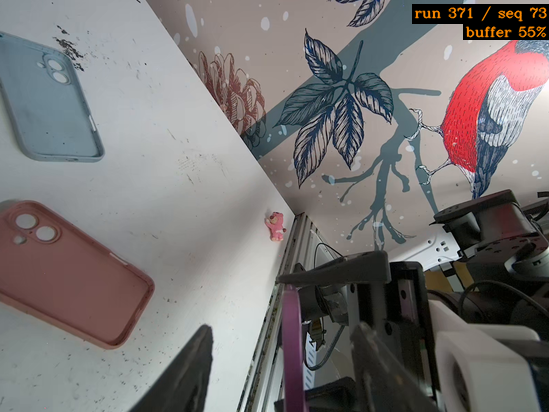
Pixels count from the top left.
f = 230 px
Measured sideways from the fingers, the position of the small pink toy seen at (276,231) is 0.5 cm to the left.
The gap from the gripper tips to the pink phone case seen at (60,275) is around 24.8 cm.
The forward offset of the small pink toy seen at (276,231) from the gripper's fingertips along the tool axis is 39.1 cm.
